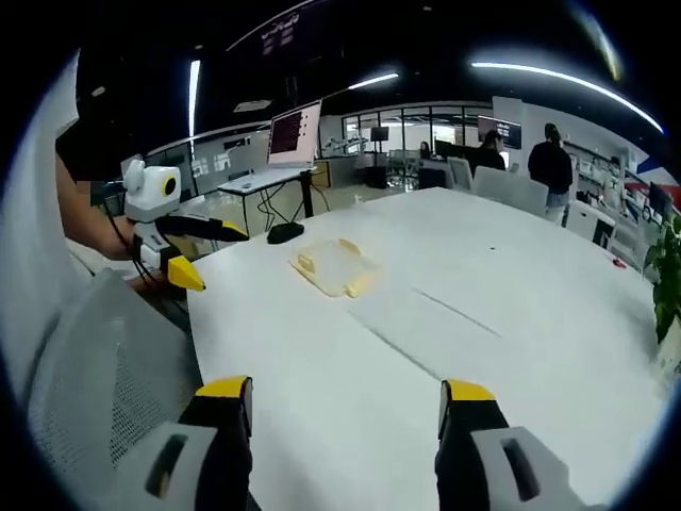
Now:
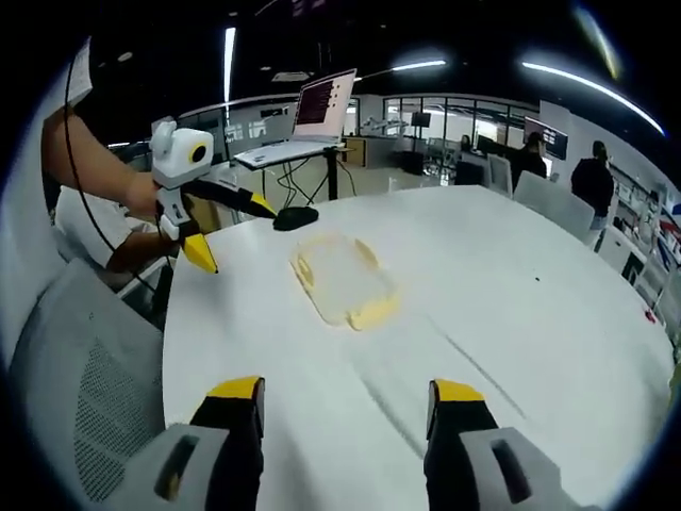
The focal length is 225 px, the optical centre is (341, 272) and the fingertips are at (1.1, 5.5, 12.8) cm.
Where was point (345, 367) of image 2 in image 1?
[350, 321]
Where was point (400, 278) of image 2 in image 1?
[380, 261]
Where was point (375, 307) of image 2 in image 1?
[365, 281]
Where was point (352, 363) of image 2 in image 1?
[354, 318]
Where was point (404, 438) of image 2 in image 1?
[408, 360]
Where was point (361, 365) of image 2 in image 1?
[361, 319]
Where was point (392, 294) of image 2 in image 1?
[377, 271]
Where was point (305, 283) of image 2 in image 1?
[307, 273]
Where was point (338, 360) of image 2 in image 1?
[344, 317]
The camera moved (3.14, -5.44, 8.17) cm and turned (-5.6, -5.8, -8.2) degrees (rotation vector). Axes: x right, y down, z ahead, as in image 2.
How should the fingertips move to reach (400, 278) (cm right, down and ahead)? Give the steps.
Same point in image 1: (380, 261)
Lens distortion: small
Without the rotation = (380, 261) rotated by (5.6, 5.8, 8.2) degrees = (407, 246)
Shift in y = 246 - 278 = -32 px
Pixels from centre = 246 - 272 = -26 px
Depth = (focal length × move down - pixels from centre × move ahead) / shift = (225 × (-5.44) - (-26) × 8.17) / (-32) = (-1224 - (-212.42)) / (-32) = -1011.58 / (-32) = 31.6 cm
Right of the camera ≈ 8.5 cm
Down from the camera ≈ 0.9 cm
From the fingertips = (right, down, depth) - fingertips = (8.5, 0.9, 31.6) - (1.1, 5.5, 12.8) = (7.4, -4.6, 18.8) cm
Would the fingertips close on that exact spot? no
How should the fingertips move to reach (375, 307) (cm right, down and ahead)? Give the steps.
Same point in image 1: (365, 281)
Lens distortion: small
Without the rotation = (365, 281) rotated by (5.6, 5.8, 8.2) degrees = (388, 264)
Shift in y = 264 - 307 = -43 px
Pixels from centre = 264 - 272 = -8 px
Depth = (focal length × move down - pixels from centre × move ahead) / shift = (225 × (-5.44) - (-8) × 8.17) / (-43) = (-1224 - (-65.36)) / (-43) = -1158.64 / (-43) = 26.9 cm
Right of the camera ≈ 4.0 cm
Down from the camera ≈ 4.3 cm
From the fingertips = (right, down, depth) - fingertips = (4.0, 4.3, 26.9) - (1.1, 5.5, 12.8) = (2.9, -1.2, 14.1) cm
Would the fingertips close on that exact spot? no
